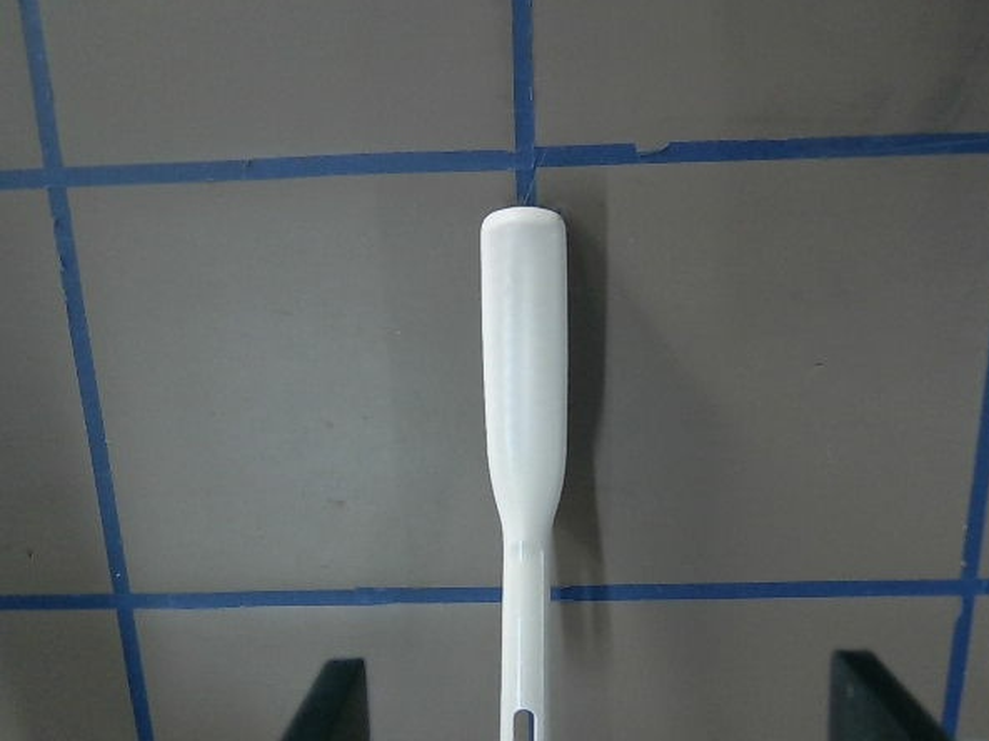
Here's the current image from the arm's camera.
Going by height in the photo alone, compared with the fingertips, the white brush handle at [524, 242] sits higher.
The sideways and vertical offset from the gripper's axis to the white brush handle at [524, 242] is 0.7 in left and 4.2 in up.
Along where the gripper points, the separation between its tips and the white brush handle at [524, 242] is 7.5 in.
